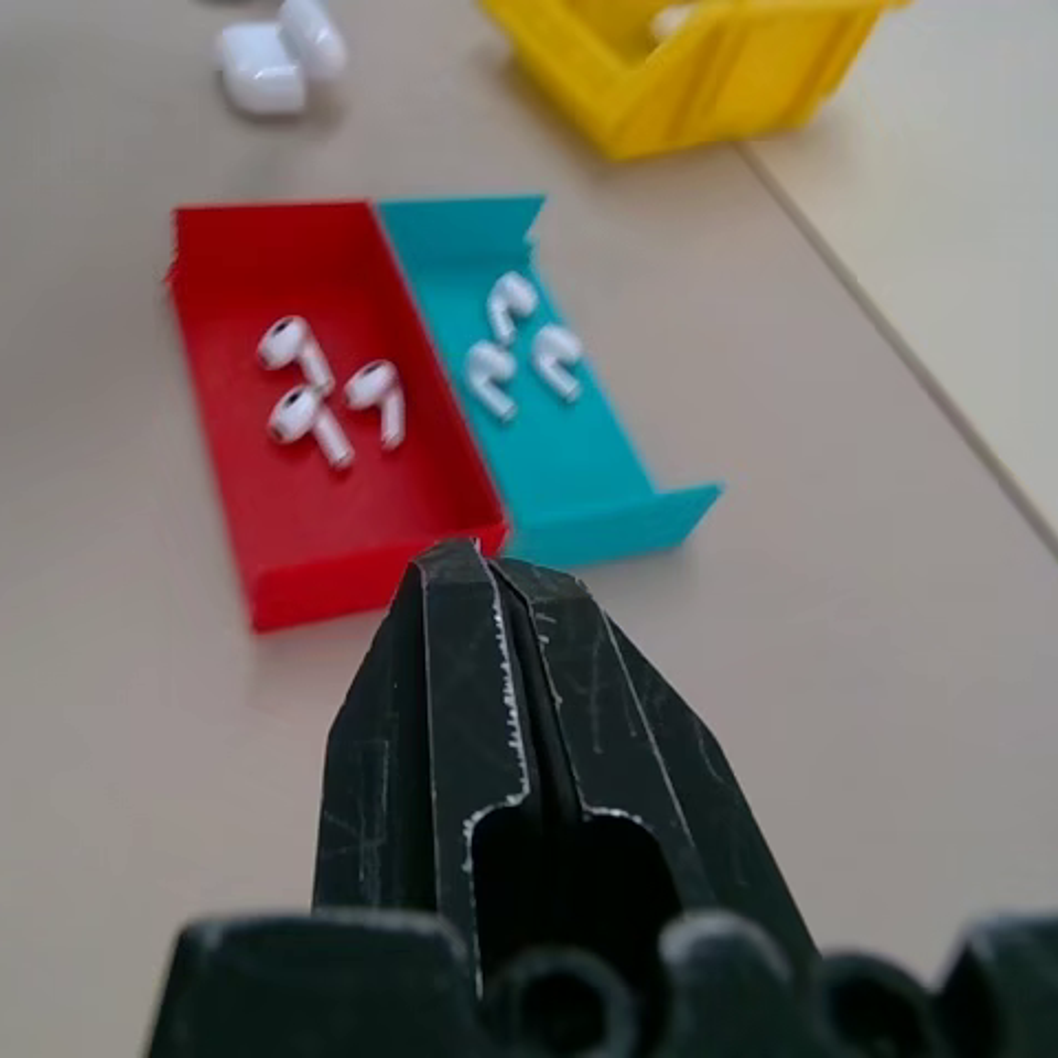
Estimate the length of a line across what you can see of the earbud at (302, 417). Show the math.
Actual span ≈ 2.5 cm
Opposite edges: (275, 405), (347, 438)
Span in pixels = √((347 − 275)² + (438 − 405)²) = 79 px
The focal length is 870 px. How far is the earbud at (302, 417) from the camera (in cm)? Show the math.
Distance = focal length × actual span / span in pixels = 870 × 2.5 / 79 = 27.5 cm
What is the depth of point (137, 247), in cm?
32.6
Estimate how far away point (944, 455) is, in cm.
34.1
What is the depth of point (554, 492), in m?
0.293
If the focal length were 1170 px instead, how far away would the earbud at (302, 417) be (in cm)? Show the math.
Distance = focal length × actual span / span in pixels = 1170 × 2.5 / 79 = 37.0 cm
